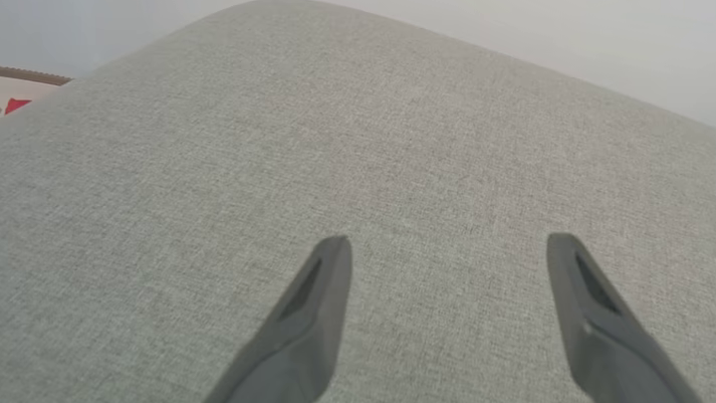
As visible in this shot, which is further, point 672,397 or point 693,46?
point 693,46

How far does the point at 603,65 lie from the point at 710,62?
134 mm

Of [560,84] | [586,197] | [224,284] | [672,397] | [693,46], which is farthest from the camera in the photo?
[693,46]

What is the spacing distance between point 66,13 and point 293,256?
82.5 cm

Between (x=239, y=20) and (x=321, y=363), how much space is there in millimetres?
403

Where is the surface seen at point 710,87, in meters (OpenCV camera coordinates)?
(0.457, -0.147, 0.569)

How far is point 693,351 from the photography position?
210 millimetres

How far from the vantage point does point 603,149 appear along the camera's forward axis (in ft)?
1.055

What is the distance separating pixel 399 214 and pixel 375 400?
94 mm

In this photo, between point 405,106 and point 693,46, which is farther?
point 693,46

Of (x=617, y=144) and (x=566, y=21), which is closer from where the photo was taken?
(x=617, y=144)

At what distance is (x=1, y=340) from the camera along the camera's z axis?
200 mm

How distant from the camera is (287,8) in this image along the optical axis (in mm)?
462

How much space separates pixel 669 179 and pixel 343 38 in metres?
0.276

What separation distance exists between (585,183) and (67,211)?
27.1 cm

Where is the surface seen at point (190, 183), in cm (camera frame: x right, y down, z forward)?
(-8.1, -0.9, 26.4)

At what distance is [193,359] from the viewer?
20.1 cm

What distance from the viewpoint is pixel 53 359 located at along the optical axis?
0.648ft

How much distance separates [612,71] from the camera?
23.81 inches

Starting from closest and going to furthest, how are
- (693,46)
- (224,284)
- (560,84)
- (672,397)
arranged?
(672,397), (224,284), (560,84), (693,46)

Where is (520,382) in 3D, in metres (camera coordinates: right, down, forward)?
(0.066, 0.075, 0.200)

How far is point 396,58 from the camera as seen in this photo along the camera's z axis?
0.395 m

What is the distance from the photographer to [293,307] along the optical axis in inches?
3.40
